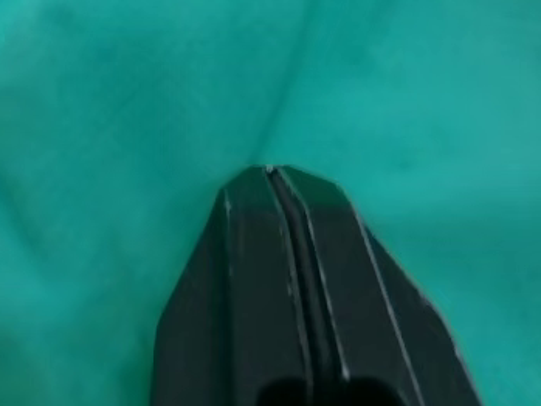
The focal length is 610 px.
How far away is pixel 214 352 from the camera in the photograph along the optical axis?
63 mm

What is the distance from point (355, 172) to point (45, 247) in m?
0.048

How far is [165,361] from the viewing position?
6.2 cm

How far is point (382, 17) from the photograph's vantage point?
0.109 meters

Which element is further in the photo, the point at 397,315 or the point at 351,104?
the point at 351,104

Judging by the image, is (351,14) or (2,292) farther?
(351,14)

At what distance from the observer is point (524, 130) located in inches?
4.05

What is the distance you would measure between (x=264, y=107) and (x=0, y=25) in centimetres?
4.2

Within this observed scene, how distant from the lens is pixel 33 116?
0.082m

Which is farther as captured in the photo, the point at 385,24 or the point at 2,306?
the point at 385,24

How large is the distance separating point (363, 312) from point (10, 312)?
0.044 m

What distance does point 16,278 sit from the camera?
7.8 centimetres

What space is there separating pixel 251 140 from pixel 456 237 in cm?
3.3

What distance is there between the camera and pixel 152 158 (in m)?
0.087

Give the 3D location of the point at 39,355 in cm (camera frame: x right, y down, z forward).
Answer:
(-2.9, 1.9, 7.6)

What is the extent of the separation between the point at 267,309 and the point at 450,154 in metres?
0.050

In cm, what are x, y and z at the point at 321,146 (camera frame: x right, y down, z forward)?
(0.8, -0.9, 9.9)

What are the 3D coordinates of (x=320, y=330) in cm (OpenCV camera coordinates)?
(0.5, 1.3, 6.5)

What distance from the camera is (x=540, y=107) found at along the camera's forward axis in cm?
10.5

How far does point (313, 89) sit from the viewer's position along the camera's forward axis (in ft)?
0.332
